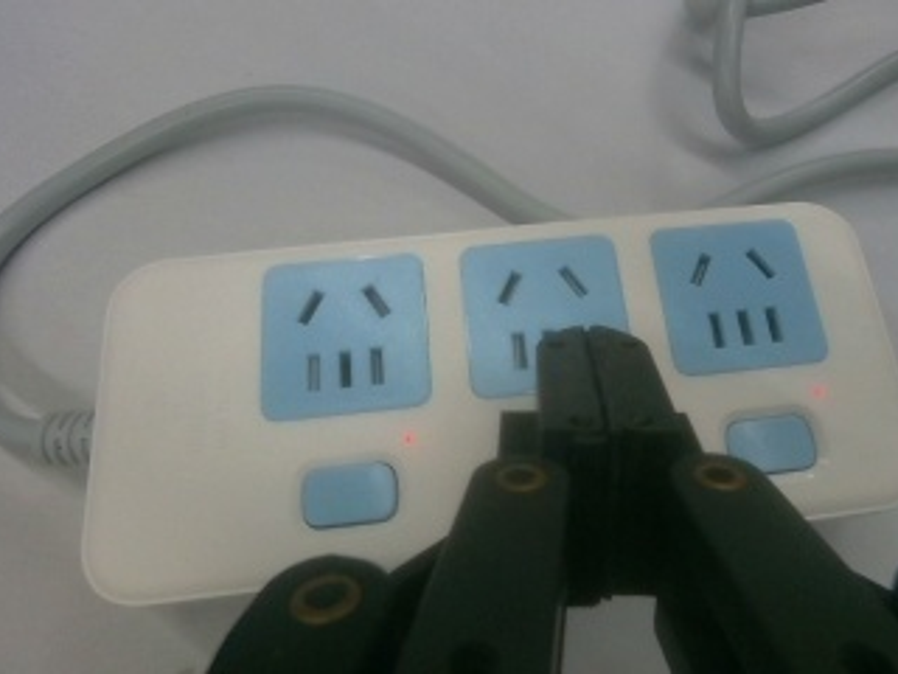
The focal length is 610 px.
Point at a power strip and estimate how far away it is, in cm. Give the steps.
Location: (321, 369)
Opposite edges: (97, 440), (888, 341)
Size in the image = sqrt((888 - 97)^2 + (440 - 341)^2) = 797 px
Physical size ≈ 16.4 cm
Depth = focal length * physical size / size in the image = 610 * 16.4 / 797 = 12.6 cm
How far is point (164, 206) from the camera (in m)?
0.168
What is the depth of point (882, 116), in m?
0.187
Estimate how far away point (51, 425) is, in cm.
12.8
